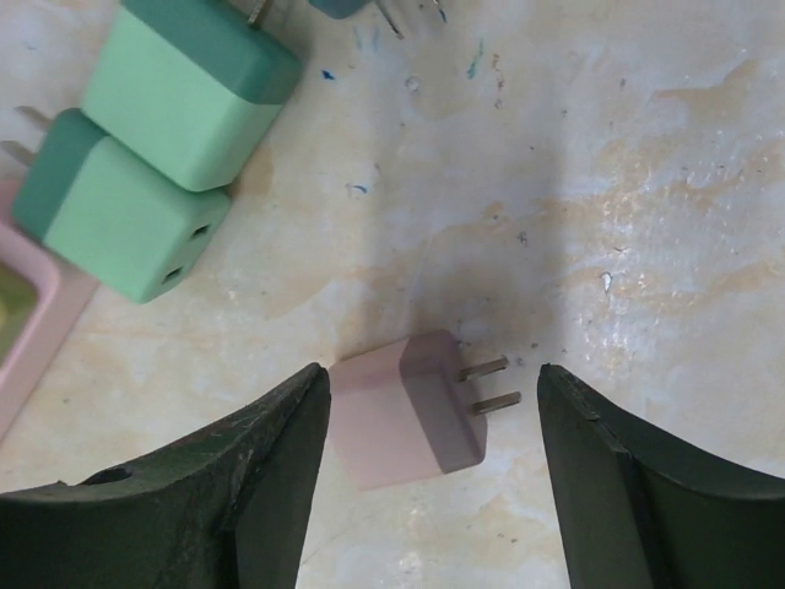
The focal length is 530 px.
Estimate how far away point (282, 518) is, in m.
0.105
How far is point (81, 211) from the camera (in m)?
0.149
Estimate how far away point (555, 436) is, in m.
0.127
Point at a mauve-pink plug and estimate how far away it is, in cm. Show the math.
Pixel: (409, 411)
Edge pixels: (403, 339), (439, 475)
Apparent span = √((439 − 403)² + (475 − 339)²) = 141 px
Actual span ≈ 4.4 cm
Distance from the camera = focal length × actual span ÷ apparent span = 530 × 4.4 ÷ 141 = 16.5 cm
